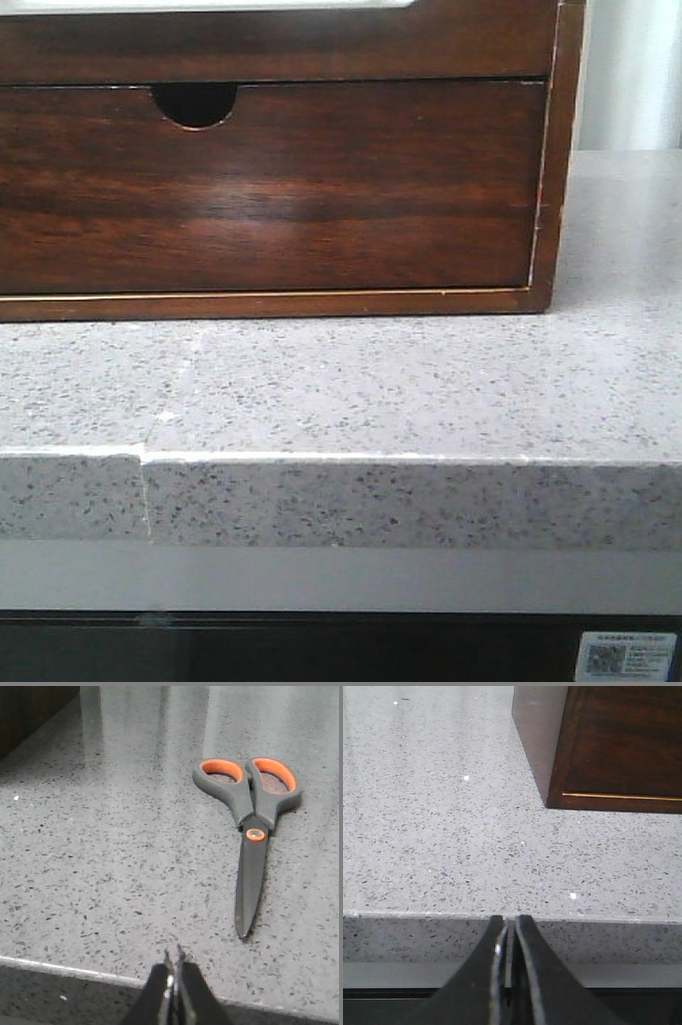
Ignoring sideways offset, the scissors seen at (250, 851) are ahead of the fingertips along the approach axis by 5.0in.
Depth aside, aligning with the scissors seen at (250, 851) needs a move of 1.6in to the right and 0.1in up.
